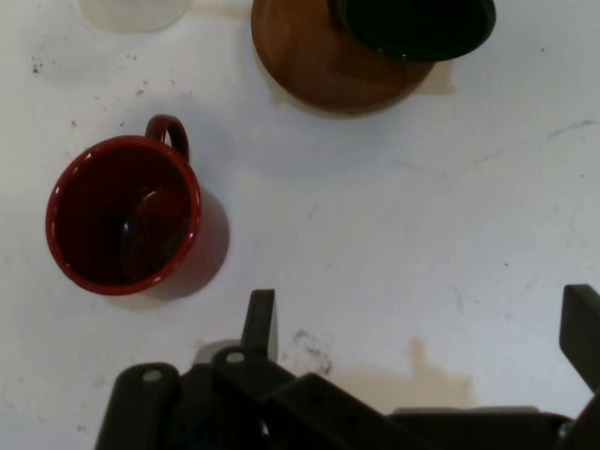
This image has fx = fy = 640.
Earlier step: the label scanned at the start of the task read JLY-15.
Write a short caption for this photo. Gripper above a white table with a red mug
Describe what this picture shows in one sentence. A black gripper reaches over a scuffed white surface holding a red mug, a round brown object with a dark green bowl-like item on it, and part of a pale object at the top edge.
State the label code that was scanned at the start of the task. The scanned label code was JLY-15.
Tell me the distance from the viewpoint to the red mug located at 124,216. Roughly is fine. Don't use digits. Nineteen inches.
Tell me the width of the red mug located at 124,216 in the real world. Roughly is fine. Don't use digits. Four inches.
